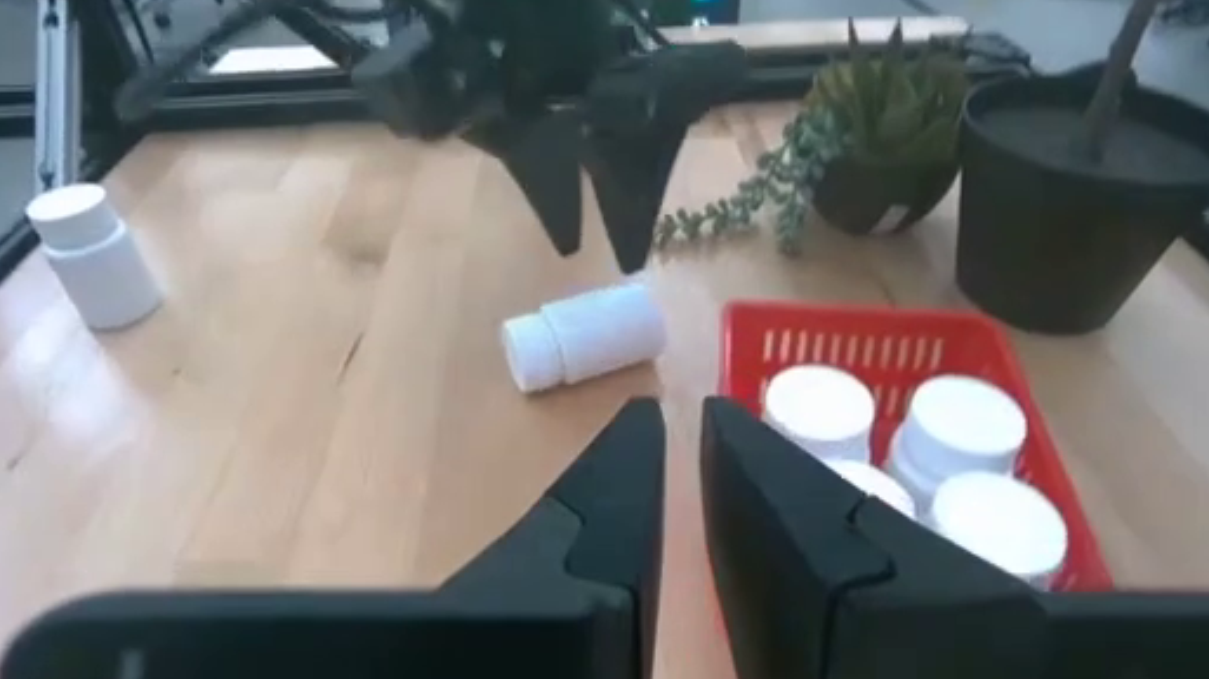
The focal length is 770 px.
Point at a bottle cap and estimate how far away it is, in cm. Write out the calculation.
Position in the image: (74, 215)
Edge pixels: (59, 190), (88, 247)
Apparent size = √((88 − 59)² + (247 − 190)²) = 64 px
Real size ≈ 3.3 cm
Depth = focal length × real size / apparent size = 770 × 3.3 / 64 = 39.7 cm
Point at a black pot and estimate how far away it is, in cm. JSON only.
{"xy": [1073, 222], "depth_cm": 34.3}
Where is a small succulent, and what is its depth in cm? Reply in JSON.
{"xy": [880, 114], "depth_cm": 40.7}
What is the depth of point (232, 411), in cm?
36.5
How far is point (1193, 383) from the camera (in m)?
0.360
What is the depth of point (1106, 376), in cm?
36.6
